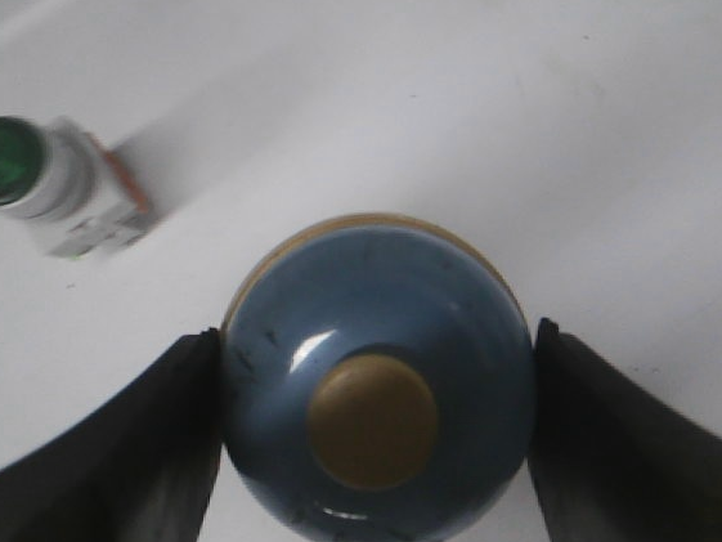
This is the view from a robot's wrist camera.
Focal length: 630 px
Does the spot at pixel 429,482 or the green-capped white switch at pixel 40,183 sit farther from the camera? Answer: green-capped white switch at pixel 40,183
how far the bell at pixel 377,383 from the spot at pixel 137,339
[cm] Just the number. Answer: 17.9
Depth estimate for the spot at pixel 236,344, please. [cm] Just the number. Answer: 10.5
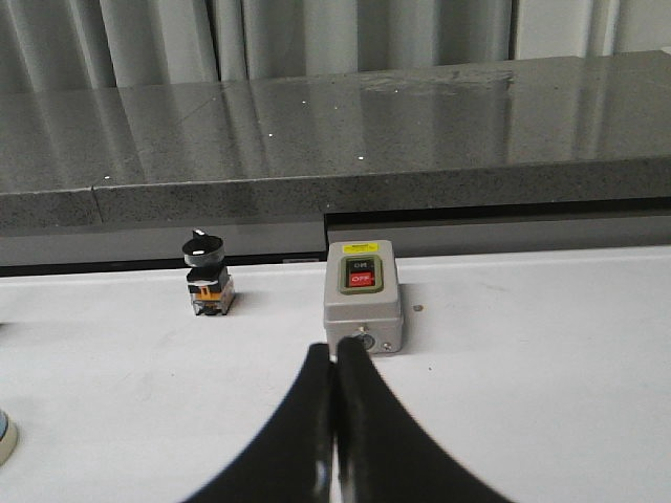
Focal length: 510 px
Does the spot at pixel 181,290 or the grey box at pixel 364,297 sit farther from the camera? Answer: spot at pixel 181,290
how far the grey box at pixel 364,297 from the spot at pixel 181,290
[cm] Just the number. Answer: 21.2
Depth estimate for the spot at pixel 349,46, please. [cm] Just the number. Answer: 103.0
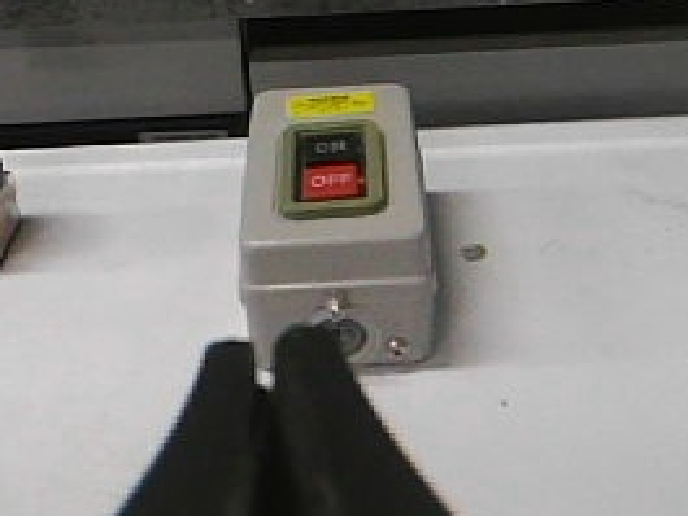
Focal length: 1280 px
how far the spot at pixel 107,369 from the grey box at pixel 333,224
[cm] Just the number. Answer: 9.0
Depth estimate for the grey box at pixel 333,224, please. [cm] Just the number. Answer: 38.4
